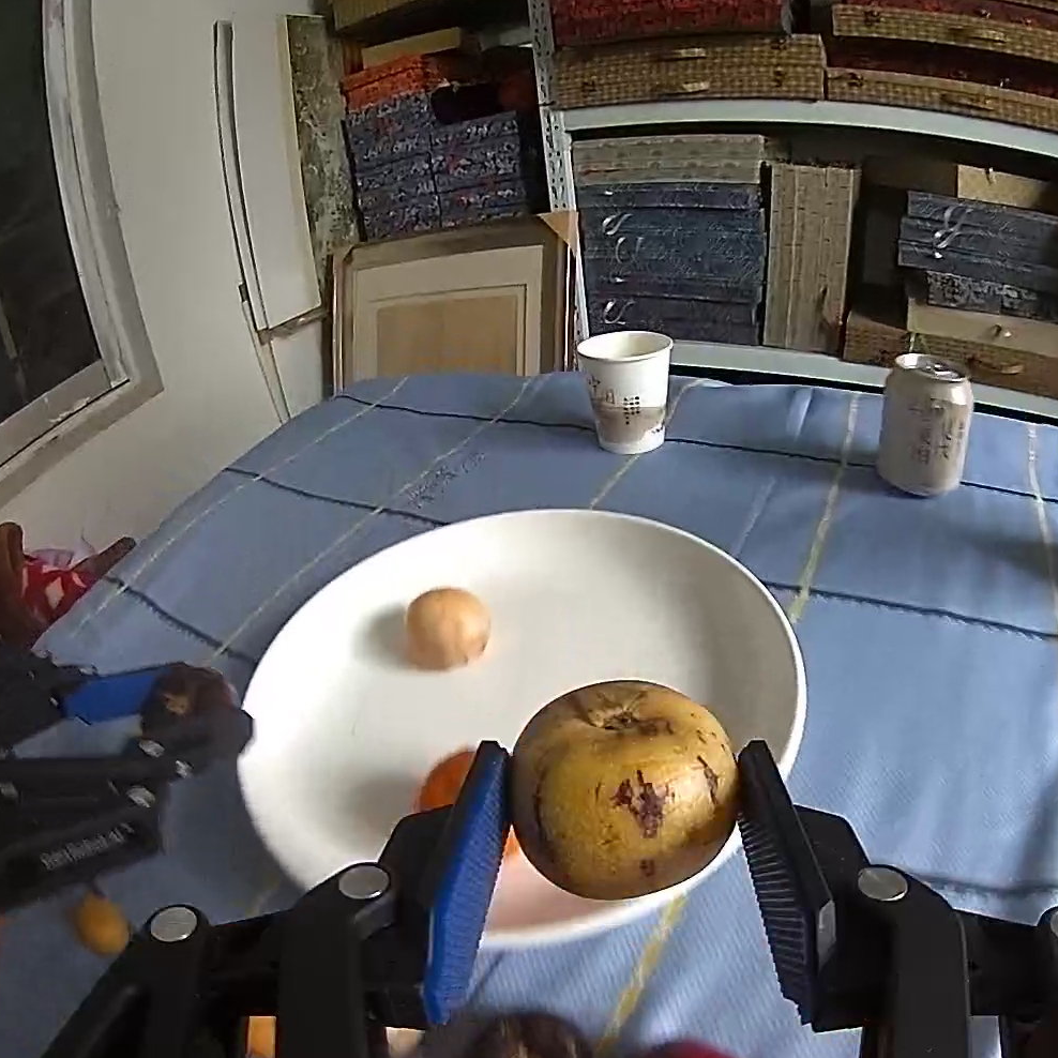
Q1. Given the white plate and the yellow-brown blotched fruit at (624, 787), return the one farther from the camera.
A1. The white plate lies farther out.

Q2. Can you tell how far the can at (928, 395) is from the camera?
A2. Approximately 387 mm.

Q3. I'd like to know the width of the yellow-brown blotched fruit at (624, 787).
A3. Roughly 38 mm.

